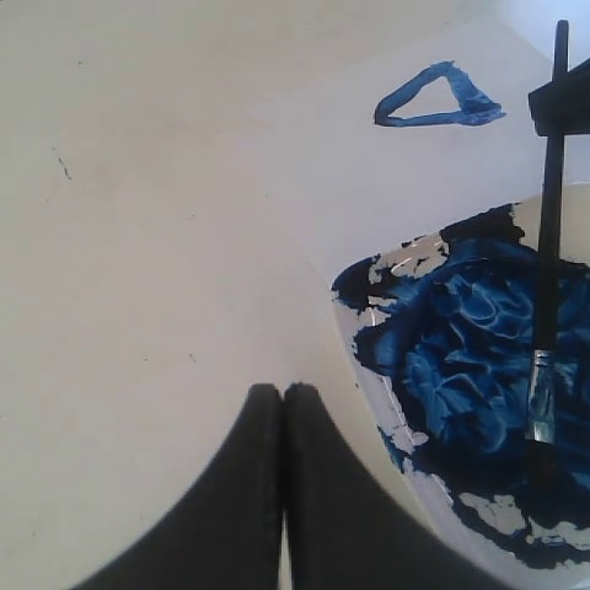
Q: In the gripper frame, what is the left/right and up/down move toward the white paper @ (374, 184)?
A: Right: 77 millimeters / down: 33 millimeters
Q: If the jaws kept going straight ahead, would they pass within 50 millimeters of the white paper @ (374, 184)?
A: No
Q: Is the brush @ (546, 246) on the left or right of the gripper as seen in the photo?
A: Right
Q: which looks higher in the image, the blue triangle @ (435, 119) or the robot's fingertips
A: The blue triangle @ (435, 119)
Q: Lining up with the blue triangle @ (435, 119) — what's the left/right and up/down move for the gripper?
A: Right: 136 millimeters / up: 9 millimeters
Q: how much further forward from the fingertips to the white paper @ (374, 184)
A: Approx. 364 millimeters
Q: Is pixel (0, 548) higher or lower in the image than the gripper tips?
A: Lower
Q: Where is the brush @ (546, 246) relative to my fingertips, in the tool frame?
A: Right: 186 millimeters / down: 62 millimeters / forward: 297 millimeters
